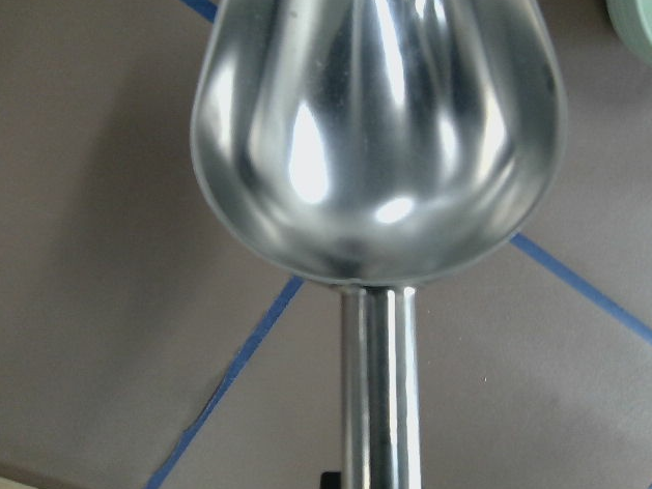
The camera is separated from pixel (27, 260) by 30 centimetres.
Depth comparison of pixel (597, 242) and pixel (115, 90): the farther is pixel (597, 242).
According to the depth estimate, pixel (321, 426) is 37 centimetres from the camera.
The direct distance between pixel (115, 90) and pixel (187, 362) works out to 19 centimetres.
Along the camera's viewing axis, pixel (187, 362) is 34 centimetres out.
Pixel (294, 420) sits 37 centimetres from the camera.
